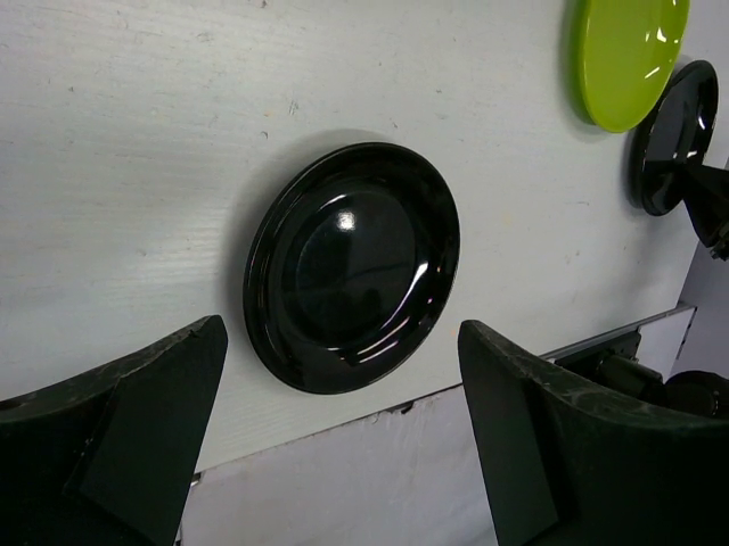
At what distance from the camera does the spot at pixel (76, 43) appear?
About 16.2cm.
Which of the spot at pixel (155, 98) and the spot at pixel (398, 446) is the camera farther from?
The spot at pixel (398, 446).
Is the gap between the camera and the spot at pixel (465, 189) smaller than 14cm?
No.
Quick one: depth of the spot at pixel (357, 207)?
About 25.2cm.
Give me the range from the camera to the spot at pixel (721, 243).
About 45.9cm.
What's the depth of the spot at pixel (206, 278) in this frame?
About 22.1cm.
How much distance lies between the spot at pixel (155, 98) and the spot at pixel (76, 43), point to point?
About 3.1cm.
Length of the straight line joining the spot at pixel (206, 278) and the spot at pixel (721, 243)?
About 51.4cm.
